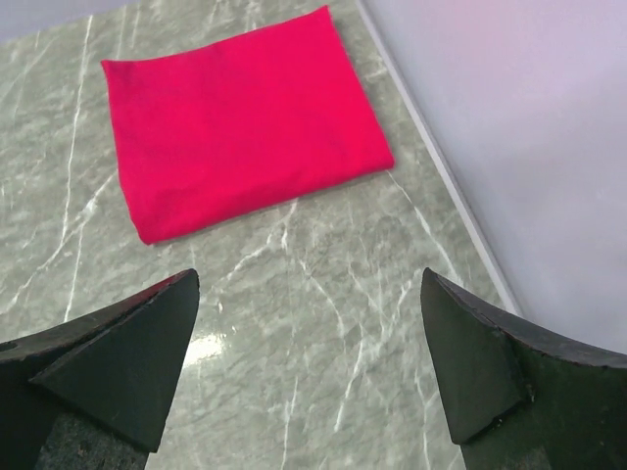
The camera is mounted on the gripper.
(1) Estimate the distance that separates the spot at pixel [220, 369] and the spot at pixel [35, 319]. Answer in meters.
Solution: 0.196 meters
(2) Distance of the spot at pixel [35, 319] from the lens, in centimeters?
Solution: 38.0 centimeters
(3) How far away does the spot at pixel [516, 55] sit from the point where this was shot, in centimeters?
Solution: 28.0 centimeters
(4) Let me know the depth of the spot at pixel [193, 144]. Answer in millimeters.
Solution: 394 millimeters
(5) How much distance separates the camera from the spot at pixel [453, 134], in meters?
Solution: 0.407 meters
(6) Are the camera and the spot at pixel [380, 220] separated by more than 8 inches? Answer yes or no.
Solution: yes
